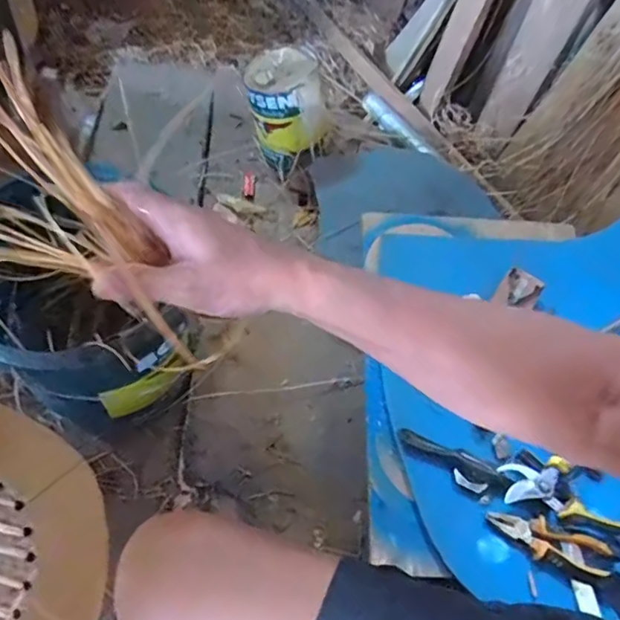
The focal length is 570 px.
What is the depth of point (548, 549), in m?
0.674
